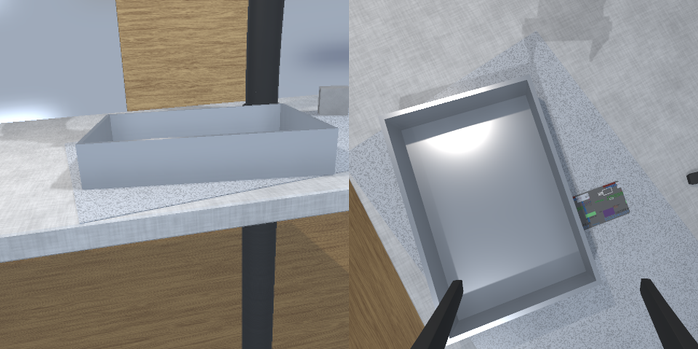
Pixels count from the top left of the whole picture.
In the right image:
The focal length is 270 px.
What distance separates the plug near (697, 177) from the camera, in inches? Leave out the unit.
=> 16.4
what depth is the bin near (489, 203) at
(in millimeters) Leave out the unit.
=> 409
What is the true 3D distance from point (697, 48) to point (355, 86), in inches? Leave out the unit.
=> 22.0
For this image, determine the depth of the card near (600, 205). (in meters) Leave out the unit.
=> 0.415
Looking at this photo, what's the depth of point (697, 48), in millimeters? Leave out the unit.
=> 453
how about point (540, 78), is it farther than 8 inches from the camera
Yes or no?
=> yes
